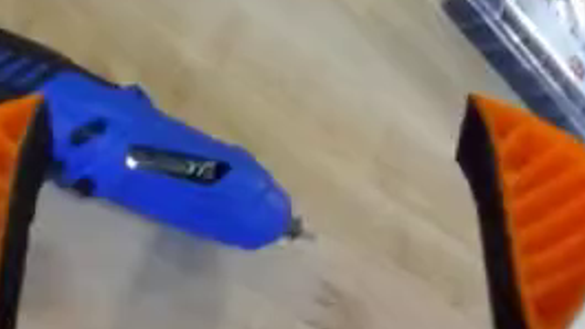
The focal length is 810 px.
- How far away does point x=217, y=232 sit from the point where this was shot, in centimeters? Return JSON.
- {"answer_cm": 37.8}
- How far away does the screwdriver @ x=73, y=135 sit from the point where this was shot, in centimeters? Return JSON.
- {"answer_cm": 33.0}
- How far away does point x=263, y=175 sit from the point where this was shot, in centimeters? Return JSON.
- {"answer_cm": 38.2}
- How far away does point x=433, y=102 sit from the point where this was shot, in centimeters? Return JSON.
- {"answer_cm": 51.9}
